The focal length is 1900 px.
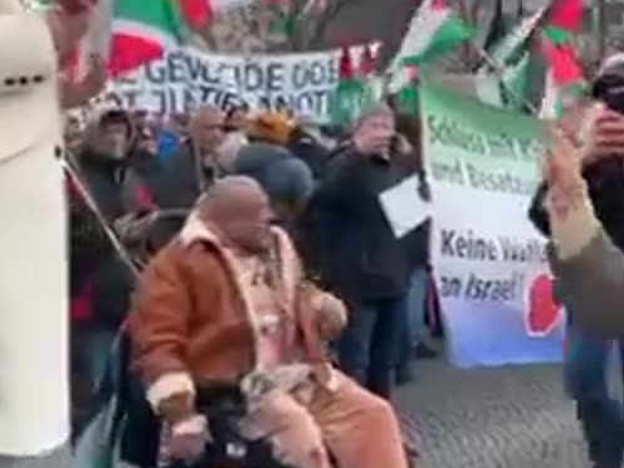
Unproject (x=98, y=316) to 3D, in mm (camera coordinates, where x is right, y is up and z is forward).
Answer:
(-836, -323, 7445)

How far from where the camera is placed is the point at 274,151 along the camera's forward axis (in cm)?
894

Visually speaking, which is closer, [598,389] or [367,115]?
[598,389]

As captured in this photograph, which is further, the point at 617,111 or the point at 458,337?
the point at 458,337

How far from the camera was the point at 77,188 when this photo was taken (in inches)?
196

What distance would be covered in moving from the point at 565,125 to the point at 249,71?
8.55m

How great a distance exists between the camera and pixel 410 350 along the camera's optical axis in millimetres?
12139

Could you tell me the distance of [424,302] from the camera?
42.2 ft

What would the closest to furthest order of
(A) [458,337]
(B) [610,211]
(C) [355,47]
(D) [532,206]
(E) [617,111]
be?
(E) [617,111] < (D) [532,206] < (B) [610,211] < (A) [458,337] < (C) [355,47]

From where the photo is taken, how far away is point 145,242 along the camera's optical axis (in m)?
7.23

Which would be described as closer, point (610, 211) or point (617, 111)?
point (617, 111)

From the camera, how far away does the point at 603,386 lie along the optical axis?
7660mm

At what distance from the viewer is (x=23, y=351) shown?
13.7 ft

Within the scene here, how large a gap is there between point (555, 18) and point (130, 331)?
26.3ft

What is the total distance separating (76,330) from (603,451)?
217cm

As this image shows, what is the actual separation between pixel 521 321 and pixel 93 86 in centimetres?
509

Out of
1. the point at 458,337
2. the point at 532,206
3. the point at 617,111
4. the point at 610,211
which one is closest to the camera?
the point at 617,111

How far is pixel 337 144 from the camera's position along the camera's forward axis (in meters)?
10.8

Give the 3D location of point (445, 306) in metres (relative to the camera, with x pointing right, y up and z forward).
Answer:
(0.63, -0.34, 8.97)

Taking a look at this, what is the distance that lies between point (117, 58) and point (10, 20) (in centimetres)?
333

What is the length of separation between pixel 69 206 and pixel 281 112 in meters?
6.82

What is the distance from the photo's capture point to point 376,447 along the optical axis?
5818 millimetres

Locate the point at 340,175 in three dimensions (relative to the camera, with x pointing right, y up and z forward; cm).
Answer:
(15, 31, 1011)
